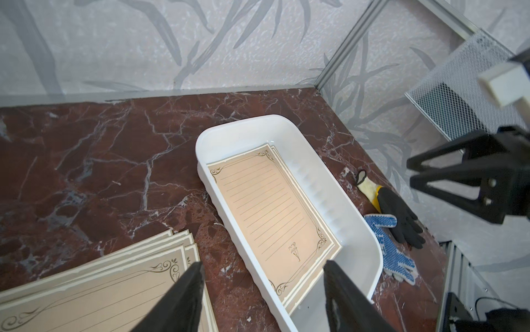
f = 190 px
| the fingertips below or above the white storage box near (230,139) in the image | below |
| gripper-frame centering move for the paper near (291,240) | right 54 millimeters / down 194 millimeters |
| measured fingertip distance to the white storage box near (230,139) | 291 millimeters |
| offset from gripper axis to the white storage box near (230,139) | left 64 millimeters / down 33 millimeters |
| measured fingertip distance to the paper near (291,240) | 280 millimeters |
